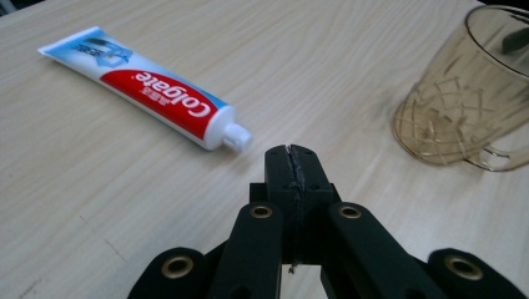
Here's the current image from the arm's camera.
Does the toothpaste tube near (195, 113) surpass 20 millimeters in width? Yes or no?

Yes.

